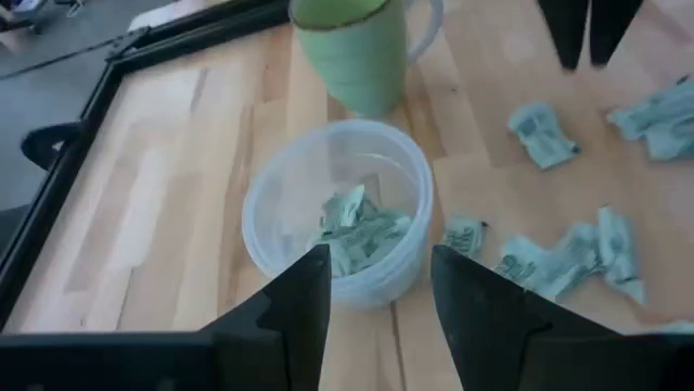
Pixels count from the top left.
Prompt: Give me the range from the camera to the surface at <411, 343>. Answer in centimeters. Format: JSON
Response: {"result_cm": 21.8}

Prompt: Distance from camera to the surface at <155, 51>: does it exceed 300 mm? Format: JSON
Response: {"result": true}

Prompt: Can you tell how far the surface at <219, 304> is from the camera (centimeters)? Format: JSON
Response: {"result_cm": 26.9}

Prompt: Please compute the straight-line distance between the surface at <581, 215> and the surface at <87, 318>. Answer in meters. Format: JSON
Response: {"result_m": 0.394}

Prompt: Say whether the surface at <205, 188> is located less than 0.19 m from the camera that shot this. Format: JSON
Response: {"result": false}

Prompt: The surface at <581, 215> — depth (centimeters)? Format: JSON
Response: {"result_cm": 23.0}

